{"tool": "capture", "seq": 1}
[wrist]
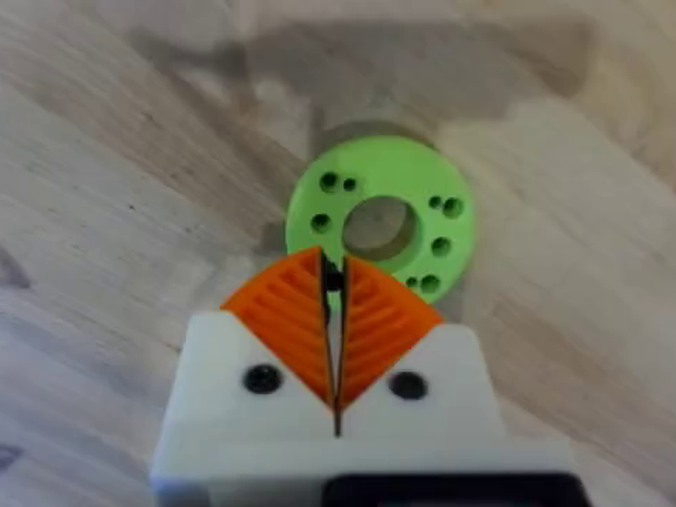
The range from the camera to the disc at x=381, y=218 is 25.3 centimeters.
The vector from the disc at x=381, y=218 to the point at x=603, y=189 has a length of 11.3 centimeters.
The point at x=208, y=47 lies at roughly 22.5 centimeters from the camera.
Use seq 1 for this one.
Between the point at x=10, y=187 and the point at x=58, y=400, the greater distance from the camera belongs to the point at x=58, y=400.
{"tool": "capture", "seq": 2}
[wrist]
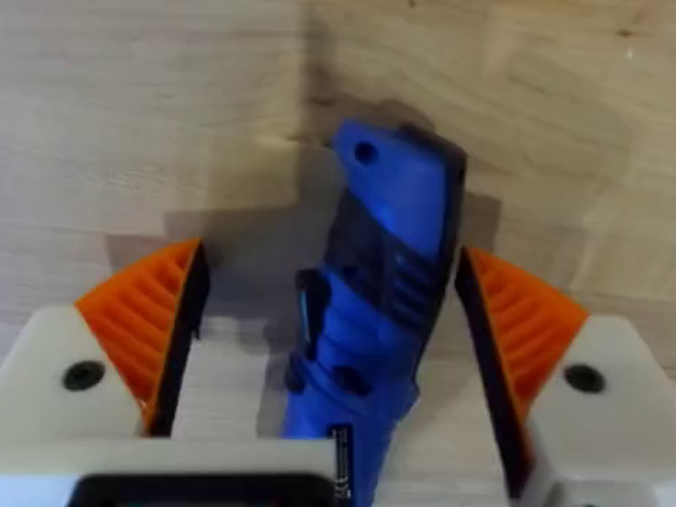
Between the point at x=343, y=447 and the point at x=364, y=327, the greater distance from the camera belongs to the point at x=343, y=447.
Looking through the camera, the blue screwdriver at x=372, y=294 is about 17.1 centimeters away.
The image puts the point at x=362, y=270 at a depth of 17.1 centimeters.
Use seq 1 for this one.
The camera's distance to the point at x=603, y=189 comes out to 26.1 centimeters.
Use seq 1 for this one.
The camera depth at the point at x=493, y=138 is 24.8 centimeters.
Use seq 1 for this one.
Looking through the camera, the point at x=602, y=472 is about 31.7 centimeters away.
